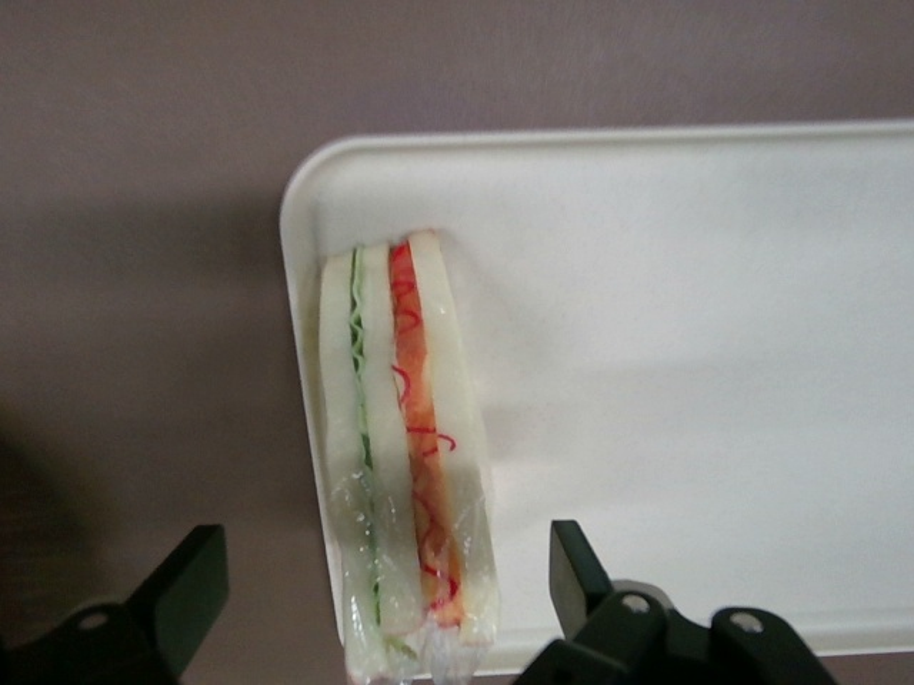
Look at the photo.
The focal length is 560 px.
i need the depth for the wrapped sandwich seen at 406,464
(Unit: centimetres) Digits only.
17.4
